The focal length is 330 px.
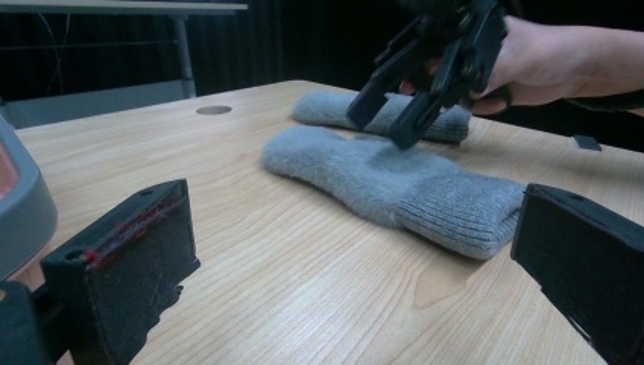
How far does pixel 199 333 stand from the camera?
0.495 feet

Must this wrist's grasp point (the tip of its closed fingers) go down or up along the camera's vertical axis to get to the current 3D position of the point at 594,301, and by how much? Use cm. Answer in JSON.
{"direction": "down", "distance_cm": 1.7}

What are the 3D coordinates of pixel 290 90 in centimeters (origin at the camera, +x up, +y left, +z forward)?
(16.8, 5.7, 60.0)

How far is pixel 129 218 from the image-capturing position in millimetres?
68

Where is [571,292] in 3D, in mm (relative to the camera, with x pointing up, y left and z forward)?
(-25, -56, 73)

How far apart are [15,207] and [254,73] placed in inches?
82.94

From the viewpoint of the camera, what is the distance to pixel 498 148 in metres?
0.37

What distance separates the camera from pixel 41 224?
0.09 metres

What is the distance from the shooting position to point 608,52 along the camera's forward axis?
26.6 centimetres

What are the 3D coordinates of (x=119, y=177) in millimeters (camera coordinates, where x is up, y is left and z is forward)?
(5, 177, 286)

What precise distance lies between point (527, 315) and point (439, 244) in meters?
0.06

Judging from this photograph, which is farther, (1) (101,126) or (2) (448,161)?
(1) (101,126)

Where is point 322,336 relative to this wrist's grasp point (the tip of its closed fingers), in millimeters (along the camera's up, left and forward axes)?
(-63, 9, 38)

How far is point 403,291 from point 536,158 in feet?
0.85

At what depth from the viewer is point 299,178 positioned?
29.3cm

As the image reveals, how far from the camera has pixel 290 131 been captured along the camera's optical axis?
1.040 ft

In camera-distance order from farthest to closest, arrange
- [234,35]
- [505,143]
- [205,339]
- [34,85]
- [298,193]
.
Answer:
1. [234,35]
2. [34,85]
3. [505,143]
4. [298,193]
5. [205,339]

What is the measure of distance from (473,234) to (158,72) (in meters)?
1.85

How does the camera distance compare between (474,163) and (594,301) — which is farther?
(474,163)

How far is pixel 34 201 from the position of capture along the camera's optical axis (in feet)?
0.28

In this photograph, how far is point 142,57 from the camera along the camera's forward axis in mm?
1597

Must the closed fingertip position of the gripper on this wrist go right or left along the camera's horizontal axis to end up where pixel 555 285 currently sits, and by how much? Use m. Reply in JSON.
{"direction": "right", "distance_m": 0.046}

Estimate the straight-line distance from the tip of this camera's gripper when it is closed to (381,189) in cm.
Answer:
12.1

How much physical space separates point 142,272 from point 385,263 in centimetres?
15.0

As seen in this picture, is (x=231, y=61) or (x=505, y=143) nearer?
(x=505, y=143)

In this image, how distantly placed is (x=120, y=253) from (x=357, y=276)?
14.3 cm

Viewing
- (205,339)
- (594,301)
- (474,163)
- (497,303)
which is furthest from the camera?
(474,163)
